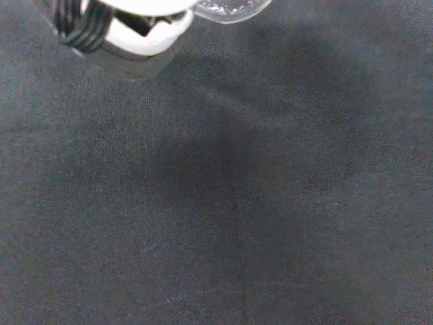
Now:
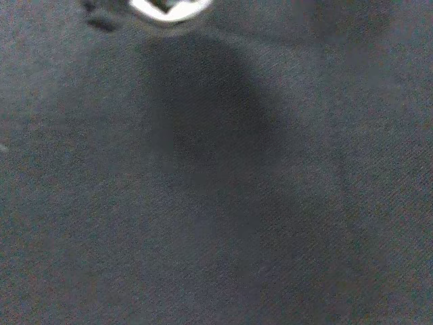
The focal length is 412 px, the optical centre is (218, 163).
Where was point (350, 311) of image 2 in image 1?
[232, 280]
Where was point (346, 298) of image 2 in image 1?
[229, 270]
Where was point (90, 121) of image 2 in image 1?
[12, 133]
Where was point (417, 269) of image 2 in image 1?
[292, 243]
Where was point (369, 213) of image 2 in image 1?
[253, 198]
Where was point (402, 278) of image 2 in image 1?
[279, 251]
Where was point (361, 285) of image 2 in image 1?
[242, 258]
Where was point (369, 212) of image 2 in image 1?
[253, 198]
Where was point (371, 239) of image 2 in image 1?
[253, 220]
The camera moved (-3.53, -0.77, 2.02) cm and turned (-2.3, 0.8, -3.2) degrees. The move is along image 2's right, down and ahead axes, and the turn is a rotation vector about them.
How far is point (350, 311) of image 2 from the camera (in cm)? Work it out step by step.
In image 1: (232, 280)
Lens distortion: small
Corrected for the turn = (232, 280) rotated by (2.3, -0.8, 3.2) degrees = (220, 263)
Disparity in x = 220 − 350 = -130 px
Pixels from centre = 220 − 218 = 2 px
Depth = (focal length × move right − pixels from centre × move ahead) ÷ disparity = (412 × (-3.53) − 2 × 2.02) ÷ (-130) = (-1454.36 − 4.04) ÷ (-130) = -1458.4 ÷ (-130) = 11.2 cm
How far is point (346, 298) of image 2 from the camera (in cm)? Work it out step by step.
In image 1: (229, 270)
Lens distortion: small
Corrected for the turn = (229, 270) rotated by (2.3, -0.8, 3.2) degrees = (218, 253)
Disparity in x = 218 − 346 = -128 px
Pixels from centre = 218 − 218 = 0 px
Depth = (focal length × move right − pixels from centre × move ahead) ÷ disparity = (412 × (-3.53) − 0 × 2.02) ÷ (-128) = (-1454.36 − 0) ÷ (-128) = -1454.36 ÷ (-128) = 11.4 cm
